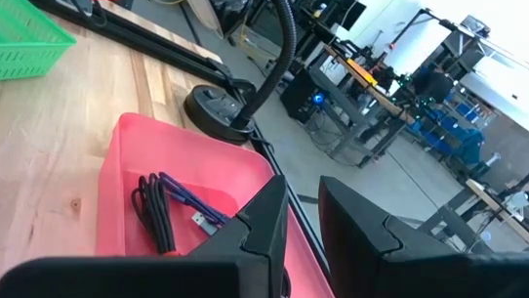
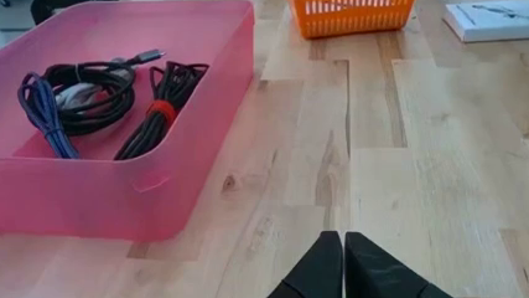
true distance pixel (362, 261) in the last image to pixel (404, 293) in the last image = 0.7 inches
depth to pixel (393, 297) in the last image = 2.6 inches
